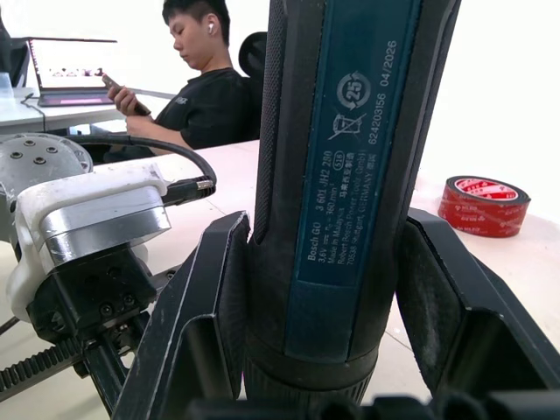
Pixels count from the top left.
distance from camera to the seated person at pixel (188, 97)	37.0 inches
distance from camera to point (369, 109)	2.4 inches
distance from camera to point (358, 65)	2.4 inches
